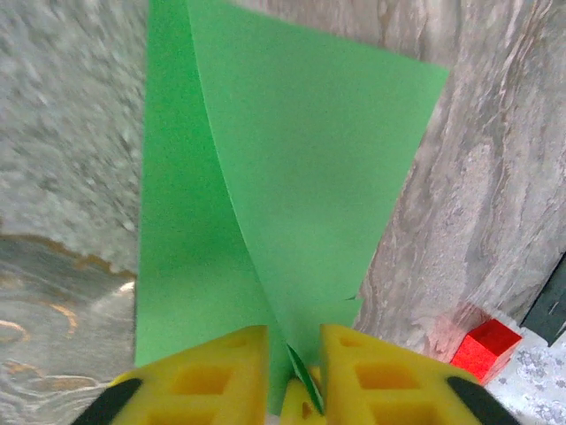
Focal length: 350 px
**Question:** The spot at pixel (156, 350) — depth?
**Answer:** About 10.6 cm.

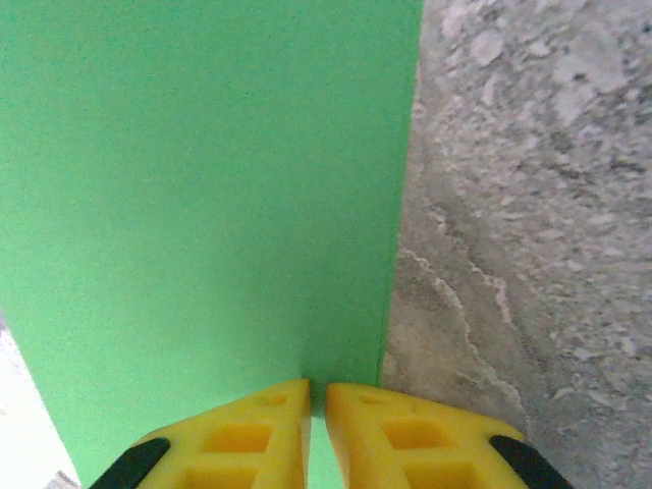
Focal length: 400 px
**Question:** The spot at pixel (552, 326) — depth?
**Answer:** About 6.2 cm.

